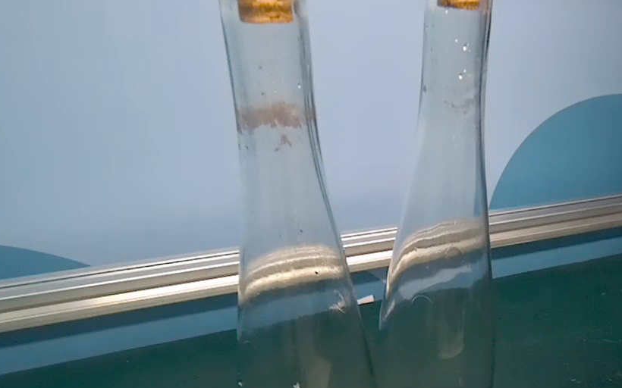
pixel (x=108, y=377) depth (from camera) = 48.5 cm
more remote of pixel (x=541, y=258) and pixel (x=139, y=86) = pixel (x=541, y=258)
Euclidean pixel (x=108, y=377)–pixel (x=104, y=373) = 0.6 cm
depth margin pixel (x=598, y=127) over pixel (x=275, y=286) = 37.5 cm
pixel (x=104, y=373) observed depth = 48.8 cm
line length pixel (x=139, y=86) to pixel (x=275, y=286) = 31.1 cm
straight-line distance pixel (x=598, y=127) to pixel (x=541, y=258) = 15.8 cm
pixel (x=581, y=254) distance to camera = 61.9 cm
